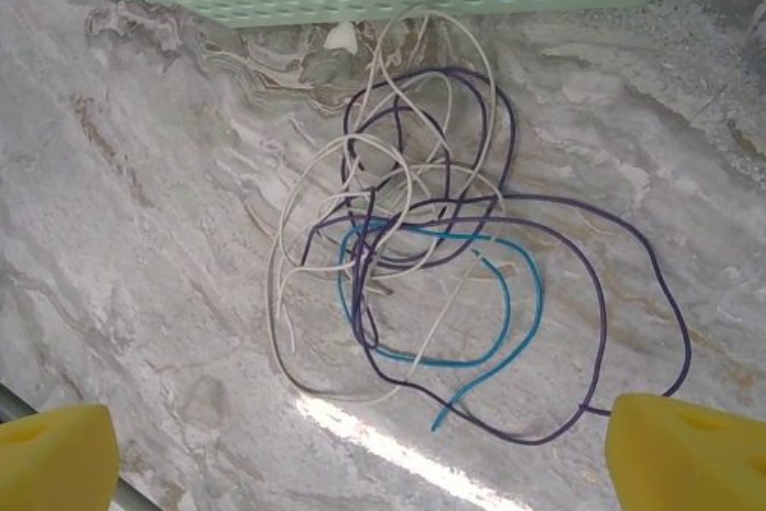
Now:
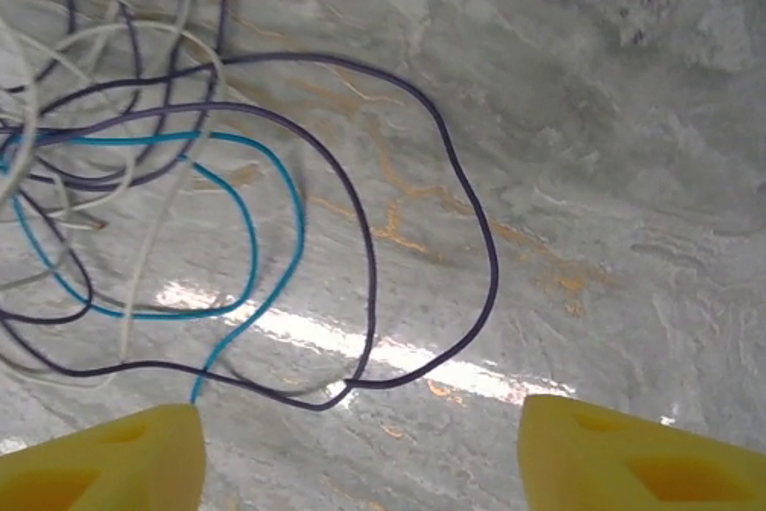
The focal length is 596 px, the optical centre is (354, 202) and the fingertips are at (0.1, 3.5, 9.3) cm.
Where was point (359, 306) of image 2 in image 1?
[574, 375]
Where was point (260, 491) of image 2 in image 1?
out of view
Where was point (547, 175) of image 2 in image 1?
[728, 299]
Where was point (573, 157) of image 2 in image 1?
[748, 289]
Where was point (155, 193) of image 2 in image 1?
[434, 276]
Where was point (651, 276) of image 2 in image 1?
out of view
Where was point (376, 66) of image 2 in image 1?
[608, 212]
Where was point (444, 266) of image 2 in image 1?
[643, 354]
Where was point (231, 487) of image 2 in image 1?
[449, 506]
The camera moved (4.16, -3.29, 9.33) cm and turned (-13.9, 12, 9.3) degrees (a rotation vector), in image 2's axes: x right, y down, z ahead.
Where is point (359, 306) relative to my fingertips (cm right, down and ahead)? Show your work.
Match in image 1: (574, 375)
Lens distortion: small
With the camera's turn undone = (574, 375) rotated by (13.9, -12, -9.3) degrees = (447, 196)
Shift in y = 196 − 306 = -110 px
Pixels from centre = 196 − 202 = -6 px
Depth = (focal length × move down − pixels from centre × move ahead) ÷ shift = (596 × (-3.29) − (-6) × 9.33) ÷ (-110) = (-1960.84 − (-55.98)) ÷ (-110) = -1904.86 ÷ (-110) = 17.3 cm
Right of the camera = (x − centre x) × depth ÷ focal length = (359 − 354) × 17.3 ÷ 596 = 0.1 cm
Down from the camera = (y − centre y) × depth ÷ focal length = (306 − 202) × 17.3 ÷ 596 = 3.0 cm
From the fingertips = (right, down, depth) − fingertips = (0.1, 3.0, 17.3) − (0.1, 3.5, 9.3) = (0.0, -0.5, 8.0) cm
Between the fingers? no
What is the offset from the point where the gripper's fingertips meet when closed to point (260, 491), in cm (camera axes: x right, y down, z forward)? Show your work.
Match in image 1: out of view, so can't triangulate
Depth by eye ≈ 19.8 cm
Right of the camera = (x − centre x) × depth ÷ focal length = (260 − 354) × 19.8 ÷ 596 = -3.1 cm
Down from the camera = (y − centre y) × depth ÷ focal length = (491 − 202) × 19.8 ÷ 596 = 9.6 cm
From the fingertips = (right, down, depth) − fingertips = (-3.1, 9.6, 19.8) − (0.1, 3.5, 9.3) = (-3.2, 6.1, 10.5) cm
Between the fingers? no
